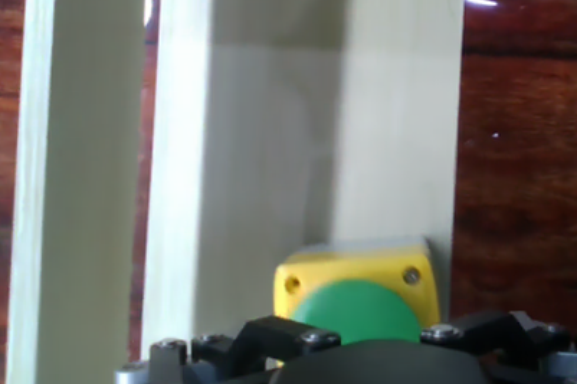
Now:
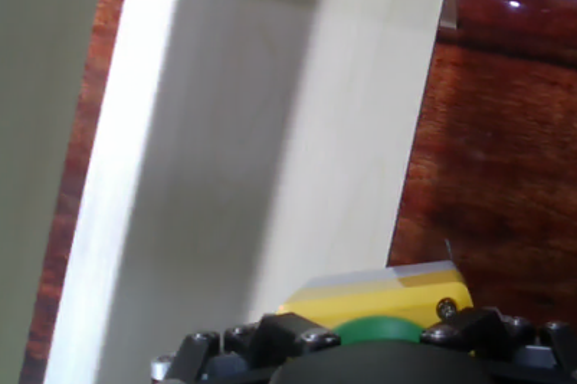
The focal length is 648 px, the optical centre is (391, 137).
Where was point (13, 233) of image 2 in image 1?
[101, 313]
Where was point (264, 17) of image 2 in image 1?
[294, 66]
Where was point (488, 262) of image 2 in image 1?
[516, 257]
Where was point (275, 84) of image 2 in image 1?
[315, 127]
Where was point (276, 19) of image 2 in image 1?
[307, 65]
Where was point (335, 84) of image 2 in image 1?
[373, 118]
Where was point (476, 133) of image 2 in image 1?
[486, 135]
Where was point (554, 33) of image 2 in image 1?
[545, 29]
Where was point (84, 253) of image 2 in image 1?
[155, 318]
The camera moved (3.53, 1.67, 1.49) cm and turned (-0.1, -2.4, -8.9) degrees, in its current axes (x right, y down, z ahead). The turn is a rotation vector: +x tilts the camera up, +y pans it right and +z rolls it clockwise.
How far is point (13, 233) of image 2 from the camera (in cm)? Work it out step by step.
In image 1: (101, 313)
Lens distortion: small
With the camera's turn undone = (101, 313) rotated by (0.1, 2.4, 8.9) degrees = (110, 265)
Disparity in x = 110 - 13 = 97 px
Pixels from centre = 110 - 391 = -281 px
Depth = (focal length · move right - pixels from centre · move ahead) / disparity = (648 · 3.53 - (-281) · 1.49) / 97 = (2287.44 - (-418.69)) / 97 = 2706.13 / 97 = 27.9 cm
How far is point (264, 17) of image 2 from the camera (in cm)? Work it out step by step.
In image 1: (294, 66)
Lens distortion: small
With the camera's turn undone = (294, 66) rotated by (0.1, 2.4, 8.9) degrees = (334, 53)
Disparity in x = 334 - 264 = 70 px
Pixels from centre = 334 - 391 = -57 px
Depth = (focal length · move right - pixels from centre · move ahead) / disparity = (648 · 3.53 - (-57) · 1.49) / 70 = (2287.44 - (-84.93)) / 70 = 2372.37 / 70 = 33.9 cm
